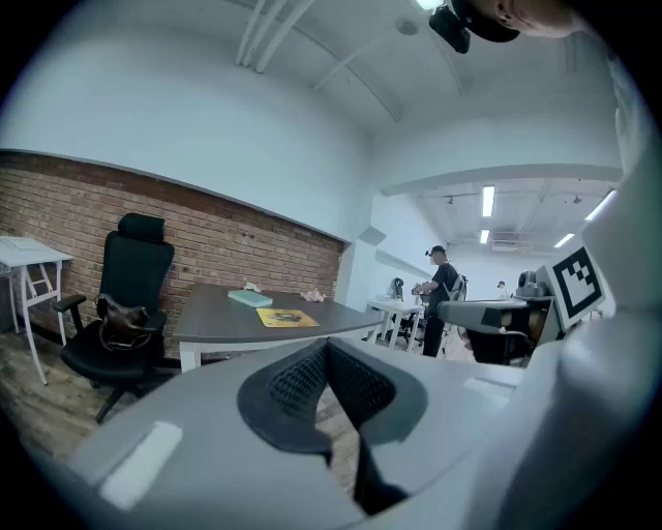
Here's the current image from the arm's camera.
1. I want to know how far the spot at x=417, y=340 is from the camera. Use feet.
9.9 ft.
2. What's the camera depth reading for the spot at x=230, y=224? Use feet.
3.6 ft.
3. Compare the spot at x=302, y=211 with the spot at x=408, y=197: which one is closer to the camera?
The spot at x=302, y=211.
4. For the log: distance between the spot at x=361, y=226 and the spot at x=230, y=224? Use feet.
4.4 ft.
